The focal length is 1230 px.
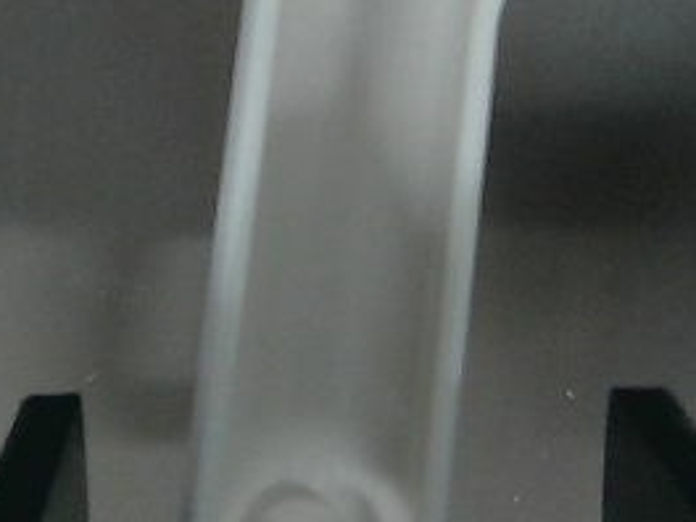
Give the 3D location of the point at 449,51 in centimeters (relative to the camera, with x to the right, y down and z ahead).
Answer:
(1.3, -2.7, 15.6)

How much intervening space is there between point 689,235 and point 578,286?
2.2 centimetres

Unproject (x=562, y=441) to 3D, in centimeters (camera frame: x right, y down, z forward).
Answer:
(4.0, 3.4, 24.0)

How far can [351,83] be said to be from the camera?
0.514 ft

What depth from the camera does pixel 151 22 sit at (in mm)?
210

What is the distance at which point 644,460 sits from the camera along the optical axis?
138 mm

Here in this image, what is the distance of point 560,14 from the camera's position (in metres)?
0.214

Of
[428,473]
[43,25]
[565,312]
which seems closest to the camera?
[428,473]

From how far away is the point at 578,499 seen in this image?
244mm

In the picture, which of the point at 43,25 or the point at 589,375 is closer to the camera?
the point at 43,25

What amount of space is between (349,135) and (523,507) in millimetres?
112

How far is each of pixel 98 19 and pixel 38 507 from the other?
0.362 ft

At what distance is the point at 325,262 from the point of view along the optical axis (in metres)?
0.159

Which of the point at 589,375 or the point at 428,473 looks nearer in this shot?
the point at 428,473

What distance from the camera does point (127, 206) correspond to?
22.0 cm

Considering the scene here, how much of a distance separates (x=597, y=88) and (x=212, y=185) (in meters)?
0.070

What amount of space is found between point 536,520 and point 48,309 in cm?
10.1

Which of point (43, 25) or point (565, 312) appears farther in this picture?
point (565, 312)

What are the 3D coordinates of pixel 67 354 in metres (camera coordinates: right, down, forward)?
(-0.052, 0.017, 0.228)

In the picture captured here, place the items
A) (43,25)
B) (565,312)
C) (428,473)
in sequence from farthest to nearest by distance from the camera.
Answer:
1. (565,312)
2. (43,25)
3. (428,473)

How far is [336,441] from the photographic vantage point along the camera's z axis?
160 millimetres

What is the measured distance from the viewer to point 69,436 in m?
0.139
